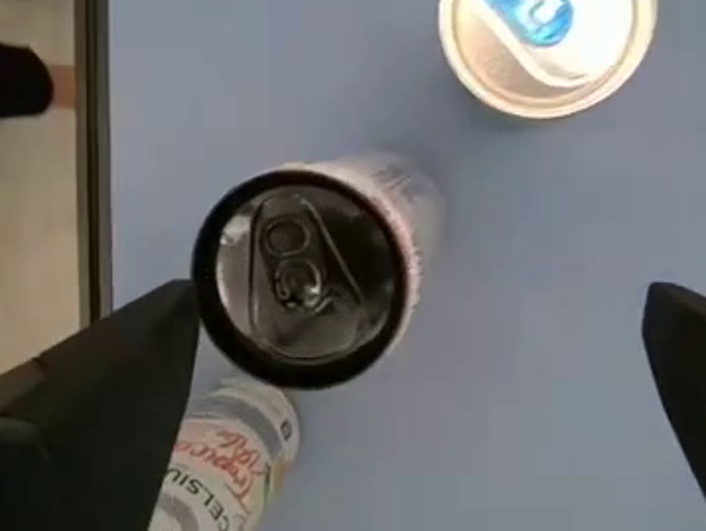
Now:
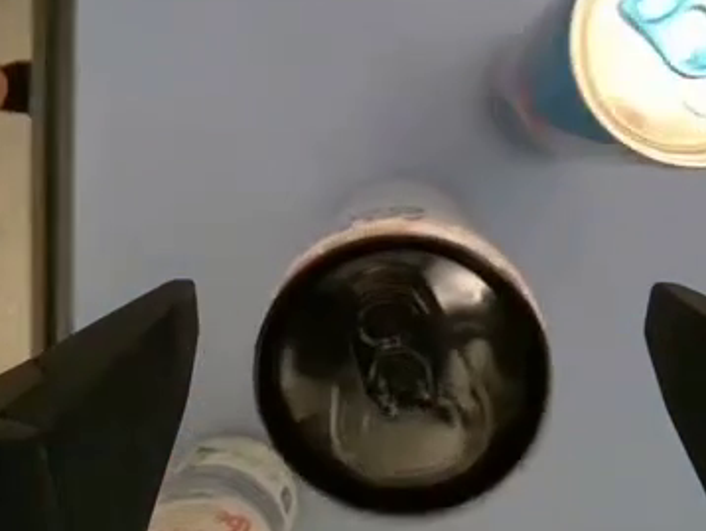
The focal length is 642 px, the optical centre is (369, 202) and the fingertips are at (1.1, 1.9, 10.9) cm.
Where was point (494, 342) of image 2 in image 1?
[370, 249]
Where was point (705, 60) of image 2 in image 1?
[551, 29]
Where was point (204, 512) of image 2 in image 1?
[208, 428]
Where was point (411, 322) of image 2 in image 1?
[304, 239]
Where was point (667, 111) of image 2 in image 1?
[524, 72]
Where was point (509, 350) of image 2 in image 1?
[382, 255]
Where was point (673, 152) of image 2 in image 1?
[535, 107]
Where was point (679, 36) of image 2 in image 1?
[528, 11]
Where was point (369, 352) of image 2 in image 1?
[275, 262]
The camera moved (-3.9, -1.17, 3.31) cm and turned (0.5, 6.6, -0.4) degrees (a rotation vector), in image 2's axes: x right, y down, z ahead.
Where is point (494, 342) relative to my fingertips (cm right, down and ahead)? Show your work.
In image 1: (370, 249)
Lens distortion: small
Corrected for the turn = (370, 249) rotated by (-0.5, -6.6, 0.4) degrees = (295, 255)
Parallax in x = 295 - 494 = -199 px
Pixels from centre = 295 - 369 = -74 px
Depth = (focal length * move right - pixels from centre * move ahead) / parallax = (642 * (-3.9) - (-74) * 3.31) / (-199) = (-2503.8 - (-244.94)) / (-199) = -2258.86 / (-199) = 11.4 cm
Right of the camera = (x - centre x) * depth / focal length = (494 - 369) * 11.4 / 642 = 2.2 cm
Down from the camera = (y - centre y) * depth / focal length = (342 - 202) * 11.4 / 642 = 2.5 cm
Offset = (right, down, depth) - fingertips = (2.2, 2.5, 11.4) - (1.1, 1.9, 10.9) = (1.1, 0.6, 0.5) cm
If I closed now, would that point be between the fingertips? yes
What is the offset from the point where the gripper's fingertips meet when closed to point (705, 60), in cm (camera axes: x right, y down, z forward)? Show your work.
In image 1: (551, 29)
Lens distortion: small
Corrected for the turn = (551, 29) rotated by (-0.5, -6.6, 0.4) degrees = (474, 40)
Parallax in x = 474 - 705 = -231 px
Pixels from centre = 474 - 369 = 105 px
Depth = (focal length * move right - pixels from centre * move ahead) / parallax = (642 * (-3.9) - 105 * 3.31) / (-231) = (-2503.8 - 347.55) / (-231) = -2851.35 / (-231) = 12.3 cm
Right of the camera = (x - centre x) * depth / focal length = (705 - 369) * 12.3 / 642 = 6.4 cm
Down from the camera = (y - centre y) * depth / focal length = (60 - 202) * 12.3 / 642 = -2.7 cm
Offset = (right, down, depth) - fingertips = (6.4, -2.7, 12.3) - (1.1, 1.9, 10.9) = (5.3, -4.6, 1.4) cm
If I closed now, would that point be between the fingertips? no
